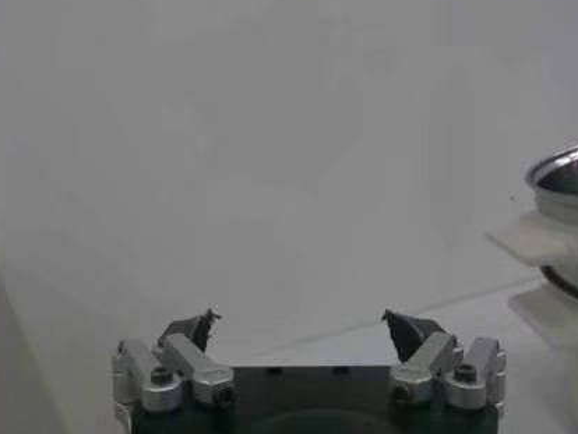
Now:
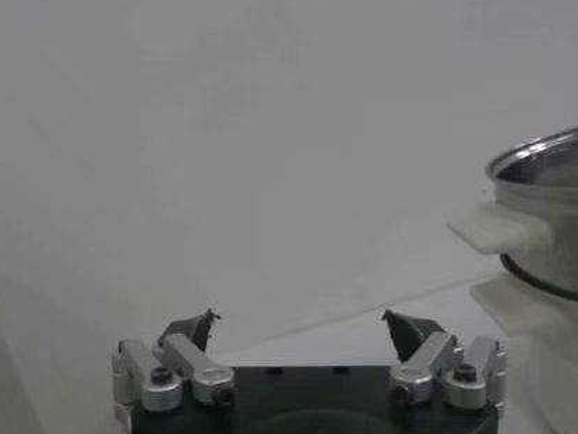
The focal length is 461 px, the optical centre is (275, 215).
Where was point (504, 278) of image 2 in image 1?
[546, 289]
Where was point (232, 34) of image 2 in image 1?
[259, 38]
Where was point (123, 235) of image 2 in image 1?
[149, 239]
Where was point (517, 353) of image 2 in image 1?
[551, 364]
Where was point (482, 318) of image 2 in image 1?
[512, 327]
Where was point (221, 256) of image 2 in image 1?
[246, 261]
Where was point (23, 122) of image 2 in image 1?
[51, 126]
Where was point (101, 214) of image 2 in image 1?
[127, 218]
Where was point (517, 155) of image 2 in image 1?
[557, 162]
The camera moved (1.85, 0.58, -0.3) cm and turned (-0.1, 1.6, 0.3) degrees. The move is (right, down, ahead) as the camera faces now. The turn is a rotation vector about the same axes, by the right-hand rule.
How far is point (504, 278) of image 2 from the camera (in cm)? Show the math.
Same point in image 1: (546, 289)
Lens distortion: small
Corrected for the turn = (546, 289) rotated by (0.1, -1.6, -0.3) degrees = (529, 286)
Parallax in x = 529 − 504 = 25 px
Pixels from centre = 529 − 275 = 254 px
Depth = (focal length × move right − pixels from centre × move ahead) / parallax = (461 × 1.85 − 254 × (-0.3)) / 25 = (852.85 − (-76.2)) / 25 = 929.05 / 25 = 37.2 cm
